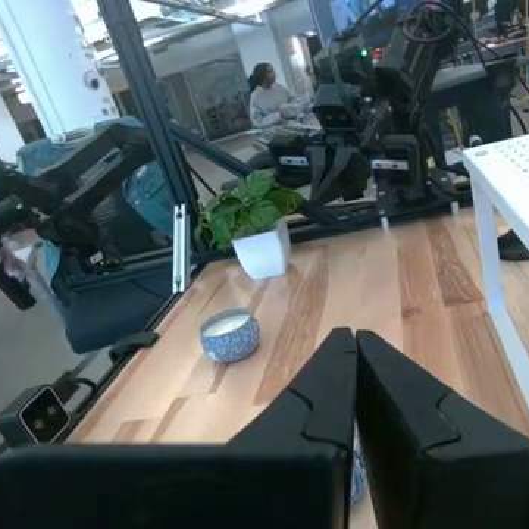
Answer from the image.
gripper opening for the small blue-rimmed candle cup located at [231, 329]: 6 centimetres
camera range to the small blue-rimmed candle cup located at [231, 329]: 48 centimetres
